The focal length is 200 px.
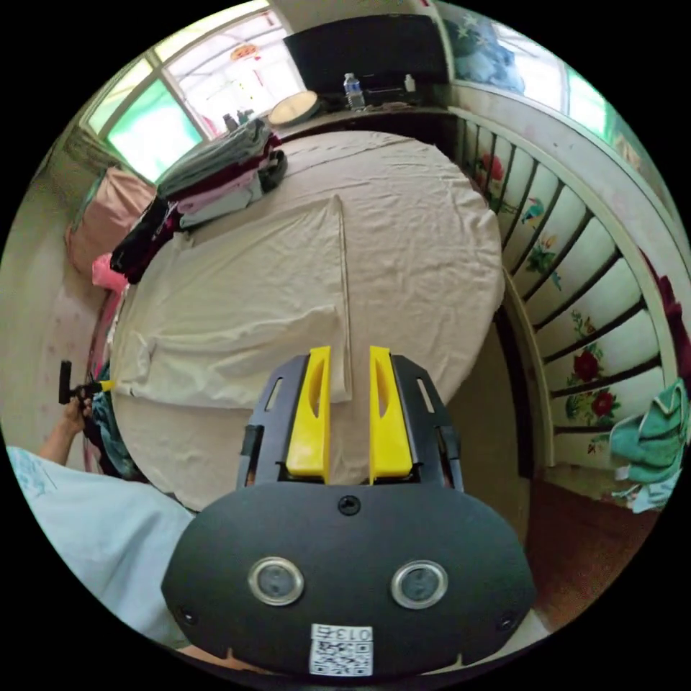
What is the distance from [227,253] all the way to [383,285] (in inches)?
17.56

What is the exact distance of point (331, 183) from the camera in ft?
1.54

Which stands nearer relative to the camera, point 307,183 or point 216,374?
point 216,374

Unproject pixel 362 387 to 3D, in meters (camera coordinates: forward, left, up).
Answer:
(0.284, -0.022, -0.050)

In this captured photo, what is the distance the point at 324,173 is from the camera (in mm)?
504

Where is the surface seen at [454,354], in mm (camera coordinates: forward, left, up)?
(269, -156, -3)

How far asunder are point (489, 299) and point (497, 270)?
7.4 centimetres

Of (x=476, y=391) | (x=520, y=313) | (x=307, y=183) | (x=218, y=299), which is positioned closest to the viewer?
(x=218, y=299)

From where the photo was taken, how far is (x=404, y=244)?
34.4cm

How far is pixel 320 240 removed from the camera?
386 mm

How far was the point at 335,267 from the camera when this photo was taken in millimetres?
353

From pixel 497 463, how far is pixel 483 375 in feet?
1.89

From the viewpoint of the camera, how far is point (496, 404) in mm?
1045

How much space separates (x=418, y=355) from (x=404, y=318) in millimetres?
63

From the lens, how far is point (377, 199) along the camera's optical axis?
0.40 metres

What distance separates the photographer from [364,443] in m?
0.26

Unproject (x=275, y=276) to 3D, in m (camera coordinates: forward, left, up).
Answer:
(0.381, 0.148, 0.155)

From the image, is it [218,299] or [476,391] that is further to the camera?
[476,391]

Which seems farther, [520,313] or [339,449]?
[520,313]

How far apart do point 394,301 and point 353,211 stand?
0.27m

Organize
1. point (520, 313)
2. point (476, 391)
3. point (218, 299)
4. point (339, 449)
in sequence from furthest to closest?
point (476, 391), point (520, 313), point (218, 299), point (339, 449)

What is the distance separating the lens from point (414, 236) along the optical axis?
1.133 ft

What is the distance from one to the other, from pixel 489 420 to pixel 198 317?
148.6 cm
